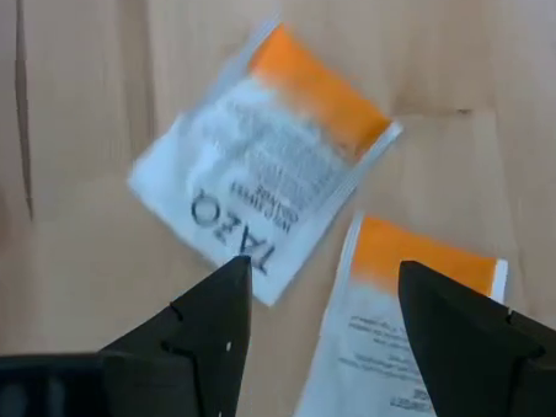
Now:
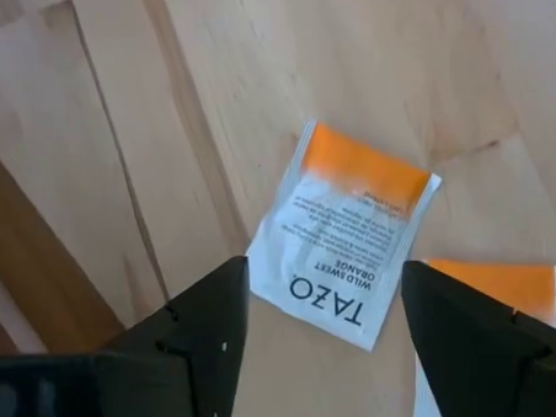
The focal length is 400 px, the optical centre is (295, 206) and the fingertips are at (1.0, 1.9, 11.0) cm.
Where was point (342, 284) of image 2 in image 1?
[257, 218]
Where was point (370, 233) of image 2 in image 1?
[306, 166]
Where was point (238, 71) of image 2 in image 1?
out of view
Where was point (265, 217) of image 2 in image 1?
[185, 111]
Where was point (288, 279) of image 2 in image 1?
[192, 194]
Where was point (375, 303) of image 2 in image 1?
[291, 250]
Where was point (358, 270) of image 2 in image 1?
[281, 205]
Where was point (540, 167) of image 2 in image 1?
[503, 150]
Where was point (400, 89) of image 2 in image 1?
[381, 21]
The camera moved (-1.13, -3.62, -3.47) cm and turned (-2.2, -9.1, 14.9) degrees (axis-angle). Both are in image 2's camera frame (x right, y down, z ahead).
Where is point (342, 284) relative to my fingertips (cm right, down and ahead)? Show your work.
In image 1: (257, 218)
Lens distortion: small
Without the rotation = (257, 218) rotated by (2.2, 9.1, -14.9) degrees = (322, 204)
Disparity in y = 204 − 284 = -80 px
Pixels from centre = 204 − 206 = -2 px
Depth = (focal length × move down − pixels from centre × move ahead) / disparity = (400 × (-3.62) − (-2) × (-3.47)) / (-80) = (-1448 − 6.94) / (-80) = -1454.94 / (-80) = 18.2 cm
Right of the camera = (x − centre x) × depth / focal length = (342 − 295) × 18.2 / 400 = 2.1 cm
Down from the camera = (y − centre y) × depth / focal length = (284 − 206) × 18.2 / 400 = 3.5 cm
From the fingertips = (right, down, depth) − fingertips = (2.1, 3.5, 18.2) − (1.0, 1.9, 11.0) = (1.1, 1.6, 7.2) cm
Between the fingers? no
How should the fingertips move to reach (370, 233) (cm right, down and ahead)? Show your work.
In image 1: (306, 166)
Lens distortion: small
Without the rotation = (306, 166) rotated by (2.2, 9.1, -14.9) degrees = (357, 140)
Disparity in y = 140 − 233 = -93 px
Pixels from centre = 140 − 206 = -66 px
Depth = (focal length × move down − pixels from centre × move ahead) / disparity = (400 × (-3.62) − (-66) × (-3.47)) / (-93) = (-1448 − 229.02) / (-93) = -1677.02 / (-93) = 18.0 cm
Right of the camera = (x − centre x) × depth / focal length = (370 − 295) × 18.0 / 400 = 3.4 cm
Down from the camera = (y − centre y) × depth / focal length = (233 − 206) × 18.0 / 400 = 1.2 cm
From the fingertips = (right, down, depth) − fingertips = (3.4, 1.2, 18.0) − (1.0, 1.9, 11.0) = (2.4, -0.7, 7.0) cm
Between the fingers? no
